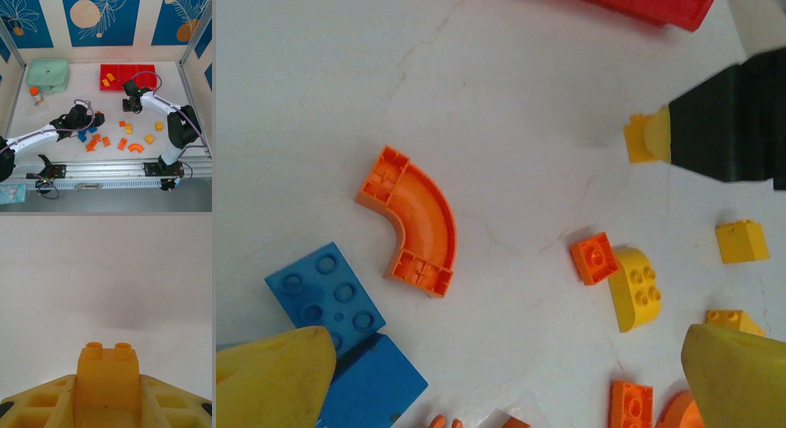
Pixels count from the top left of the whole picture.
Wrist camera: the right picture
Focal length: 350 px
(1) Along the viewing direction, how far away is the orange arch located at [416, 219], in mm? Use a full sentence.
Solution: From the lens, the orange arch located at [416, 219] is about 199 mm away.
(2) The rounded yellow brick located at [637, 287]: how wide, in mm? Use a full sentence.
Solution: The span of the rounded yellow brick located at [637, 287] from edge to edge is 37 mm.
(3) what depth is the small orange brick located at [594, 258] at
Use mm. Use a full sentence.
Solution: The camera is separated from the small orange brick located at [594, 258] by 267 mm.
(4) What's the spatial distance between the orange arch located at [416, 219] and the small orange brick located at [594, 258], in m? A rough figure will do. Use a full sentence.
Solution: The actual distance between the orange arch located at [416, 219] and the small orange brick located at [594, 258] is close to 0.14 m.
